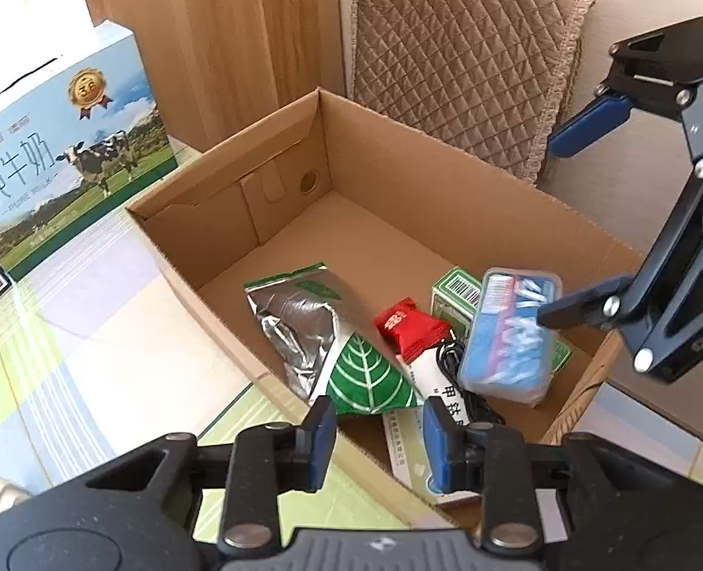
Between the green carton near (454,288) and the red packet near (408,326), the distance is 4.6 cm.
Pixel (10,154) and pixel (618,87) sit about 54.5 cm from each other.
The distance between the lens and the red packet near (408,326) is 34.7 cm.
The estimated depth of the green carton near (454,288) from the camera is 33.7 cm.
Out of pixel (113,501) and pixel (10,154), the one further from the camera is pixel (10,154).
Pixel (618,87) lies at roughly 17.3 cm from the camera.
